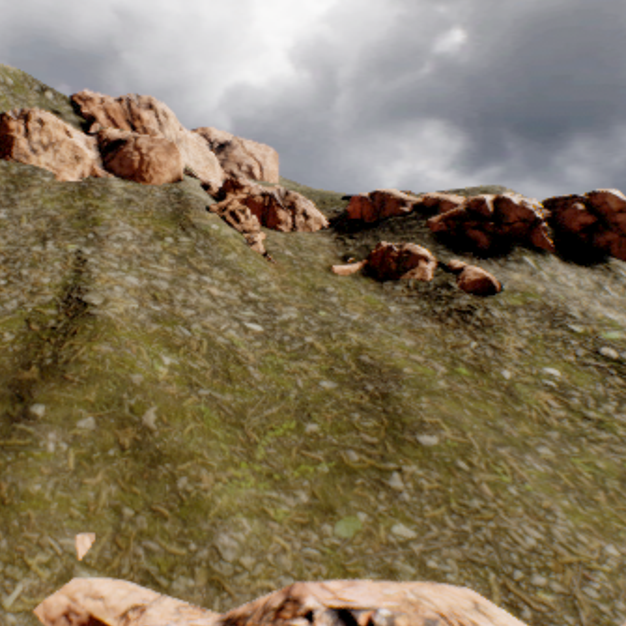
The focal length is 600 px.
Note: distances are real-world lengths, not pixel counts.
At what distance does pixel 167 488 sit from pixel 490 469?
16.4m

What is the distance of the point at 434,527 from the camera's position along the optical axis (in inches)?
1176

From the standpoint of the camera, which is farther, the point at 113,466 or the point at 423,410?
the point at 423,410

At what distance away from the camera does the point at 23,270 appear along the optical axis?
140ft

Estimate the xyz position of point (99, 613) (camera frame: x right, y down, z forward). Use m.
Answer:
(-7.65, 10.39, 22.30)

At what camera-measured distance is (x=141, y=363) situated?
35.6 metres

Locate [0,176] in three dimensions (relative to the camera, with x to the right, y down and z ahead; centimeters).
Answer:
(-3133, -1348, 5473)

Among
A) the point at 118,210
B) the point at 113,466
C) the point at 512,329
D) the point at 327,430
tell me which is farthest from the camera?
the point at 118,210

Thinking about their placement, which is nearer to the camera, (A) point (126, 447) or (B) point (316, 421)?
(A) point (126, 447)

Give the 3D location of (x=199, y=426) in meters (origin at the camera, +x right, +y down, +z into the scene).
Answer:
(-6.24, 5.87, 32.85)

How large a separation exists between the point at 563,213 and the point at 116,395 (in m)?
53.2

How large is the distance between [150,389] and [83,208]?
27.4 m

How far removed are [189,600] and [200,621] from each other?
5.30m

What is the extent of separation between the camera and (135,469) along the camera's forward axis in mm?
28902

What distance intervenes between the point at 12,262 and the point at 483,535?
35.5 meters

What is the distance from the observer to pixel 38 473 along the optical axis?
27.2 m

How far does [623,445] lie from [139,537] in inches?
1120

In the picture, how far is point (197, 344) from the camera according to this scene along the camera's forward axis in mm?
39992

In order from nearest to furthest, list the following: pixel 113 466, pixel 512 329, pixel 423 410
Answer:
pixel 113 466, pixel 423 410, pixel 512 329

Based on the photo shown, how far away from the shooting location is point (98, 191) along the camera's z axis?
57908 mm

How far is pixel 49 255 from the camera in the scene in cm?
4494

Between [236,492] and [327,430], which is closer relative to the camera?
[236,492]

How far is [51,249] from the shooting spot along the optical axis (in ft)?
150
